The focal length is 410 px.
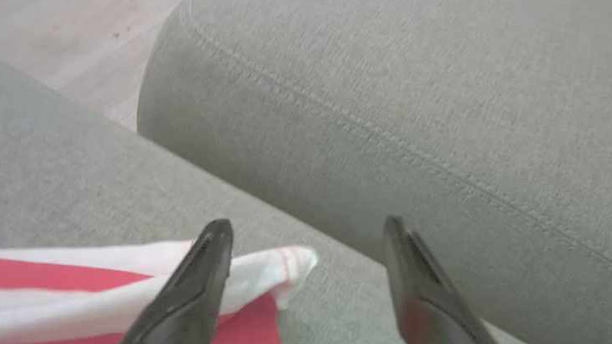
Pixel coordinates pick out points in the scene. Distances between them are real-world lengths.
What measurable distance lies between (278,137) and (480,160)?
5.69 inches

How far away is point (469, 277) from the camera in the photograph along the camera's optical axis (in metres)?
0.295

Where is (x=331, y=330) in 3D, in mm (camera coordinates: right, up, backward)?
(10, -65, -165)

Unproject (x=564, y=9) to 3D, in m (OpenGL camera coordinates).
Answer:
(0.248, 0.156, -0.403)

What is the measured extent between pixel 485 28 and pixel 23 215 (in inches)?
13.68

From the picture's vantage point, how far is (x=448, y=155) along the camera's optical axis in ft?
0.942

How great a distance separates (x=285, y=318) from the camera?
0.164 meters

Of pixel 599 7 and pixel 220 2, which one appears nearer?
pixel 220 2

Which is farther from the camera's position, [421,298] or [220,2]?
[220,2]

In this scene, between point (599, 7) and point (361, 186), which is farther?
point (599, 7)

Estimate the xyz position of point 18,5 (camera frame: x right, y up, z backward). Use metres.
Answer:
(-0.547, 0.318, -0.784)

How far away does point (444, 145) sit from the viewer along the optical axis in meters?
0.289

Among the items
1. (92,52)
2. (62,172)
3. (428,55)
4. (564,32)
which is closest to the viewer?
(62,172)

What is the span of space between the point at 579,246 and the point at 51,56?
814 mm

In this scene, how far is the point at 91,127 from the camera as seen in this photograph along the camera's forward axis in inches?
8.04

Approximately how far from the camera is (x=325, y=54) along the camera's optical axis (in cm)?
30.9

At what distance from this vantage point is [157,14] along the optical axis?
2.788 feet

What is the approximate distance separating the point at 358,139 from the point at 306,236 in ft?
0.391

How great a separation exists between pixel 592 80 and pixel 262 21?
10.71 inches

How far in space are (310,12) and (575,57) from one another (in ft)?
0.749

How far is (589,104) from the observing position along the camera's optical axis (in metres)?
0.322

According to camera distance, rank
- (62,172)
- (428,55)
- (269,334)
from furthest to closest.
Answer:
(428,55)
(62,172)
(269,334)

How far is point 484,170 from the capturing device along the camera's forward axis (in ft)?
0.931
